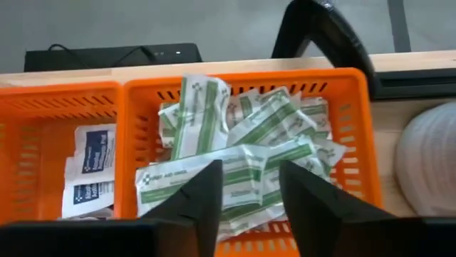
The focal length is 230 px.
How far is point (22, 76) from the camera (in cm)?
20.7
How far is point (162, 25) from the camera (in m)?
1.11
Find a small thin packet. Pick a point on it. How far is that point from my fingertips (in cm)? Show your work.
Where the fingertips would meet: pixel (252, 168), depth ≈ 10.9 cm
Small thin packet: pixel (94, 161), depth ≈ 18.5 cm
Ahead = object depth − fingertip depth = 18.5 − 10.9 = 7.6 cm
Right of the fingertips ≈ -12.0 cm
Down from the fingertips ≈ 0.8 cm
Total distance = √(ahead² + right² + down²) = √(7.6² + (-12.0)² + 0.8²) = 14.2 cm
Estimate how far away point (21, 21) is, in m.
1.12
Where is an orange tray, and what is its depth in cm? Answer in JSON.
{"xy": [338, 84], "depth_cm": 14.4}
